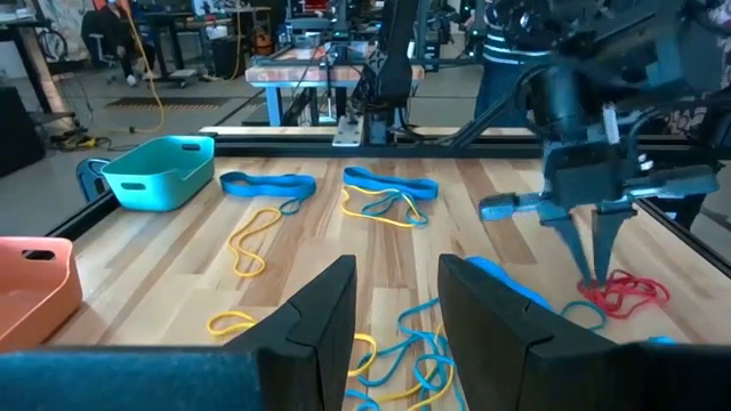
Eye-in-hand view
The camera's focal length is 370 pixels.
Depth check: is the spot at pixel (177, 161) in front of the spot at pixel (688, 320) from the camera's point of view?
=> no
I need the actual distance from the spot at pixel (225, 274) to the spot at pixel (177, 161), not the on-screen one. No need to be exact.
=> 305 mm
How far back from the lens is the spot at pixel (428, 354)? No need to be exact.
=> 291 mm
From the camera, how far is the spot at pixel (145, 122)? No need to be exact.
=> 3595 mm
Work out how far the spot at pixel (688, 320) is from the spot at pixel (428, 354). No need to be exact.
=> 234 mm
Measure how far the spot at pixel (145, 122) and the spot at pixel (484, 167) are from each other. No need to be exact.
=> 3882 mm
In terms of distance to the camera, which is greater: the spot at pixel (484, 167) or the spot at pixel (64, 313)?
=> the spot at pixel (484, 167)
Check whether the distance from the camera to the spot at pixel (225, 274) exceeds 200 mm.
=> yes
